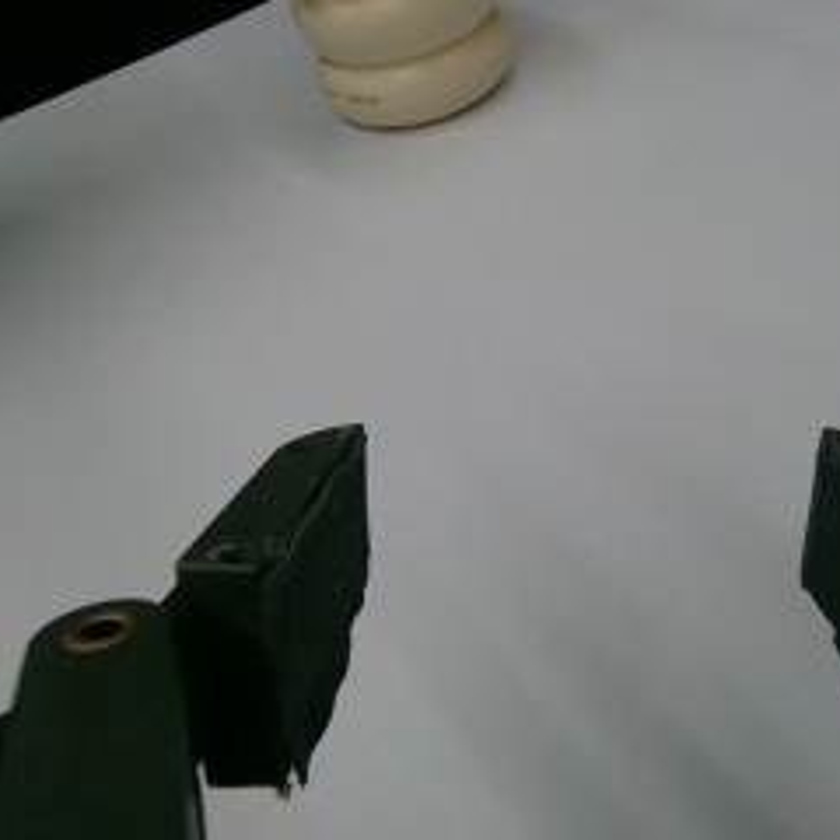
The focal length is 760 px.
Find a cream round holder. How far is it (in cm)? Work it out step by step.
Location: (414, 54)
Edge pixels: (320, 63), (509, 63)
Span in the image = 509 − 320 = 189 px
True span ≈ 9.2 cm
Depth = focal length × true span ÷ span in the image = 760 × 9.2 ÷ 189 = 37.0 cm
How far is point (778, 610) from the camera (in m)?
0.183
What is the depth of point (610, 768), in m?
0.168
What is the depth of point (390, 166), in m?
0.363
